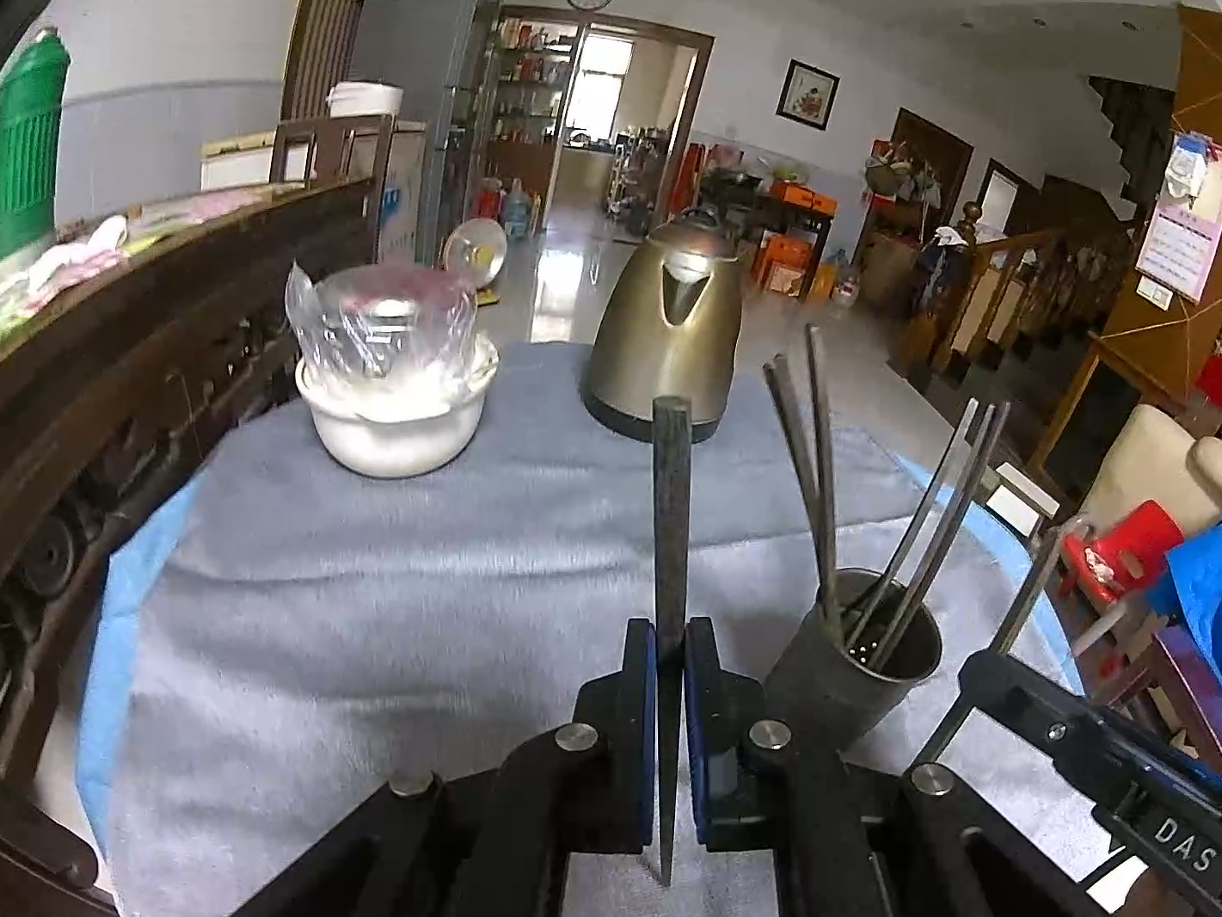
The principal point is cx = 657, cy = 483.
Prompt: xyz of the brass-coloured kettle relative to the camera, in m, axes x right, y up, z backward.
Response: (0.011, 0.156, -0.473)

